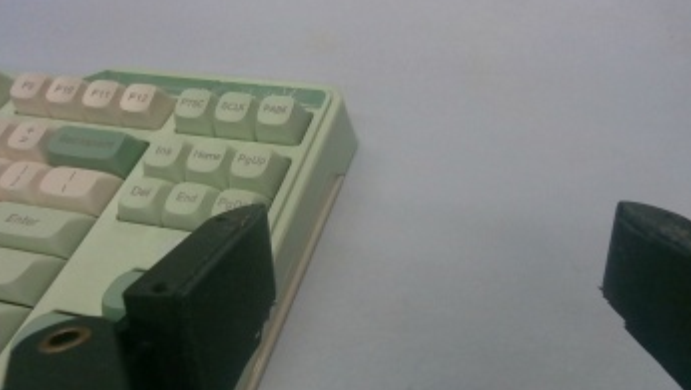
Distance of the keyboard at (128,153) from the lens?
About 17.5 centimeters from the camera.
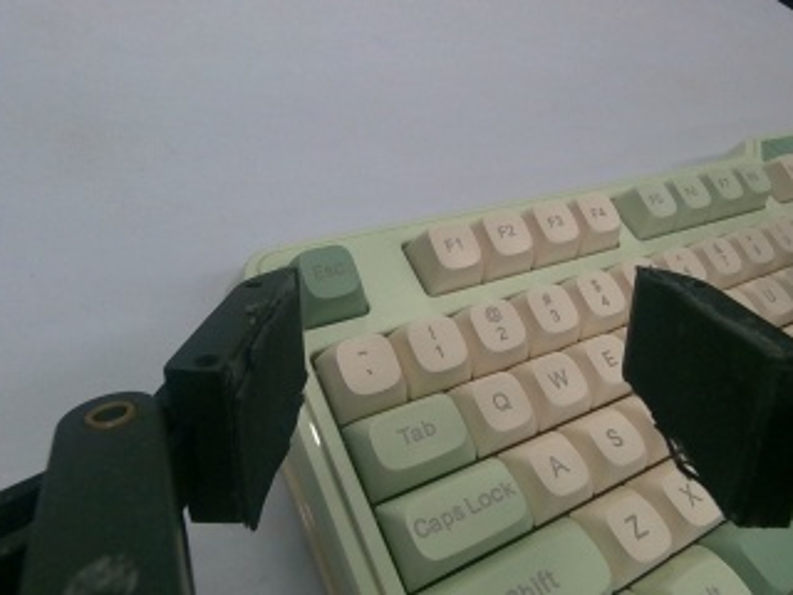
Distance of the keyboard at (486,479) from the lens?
About 12.0 centimeters from the camera.
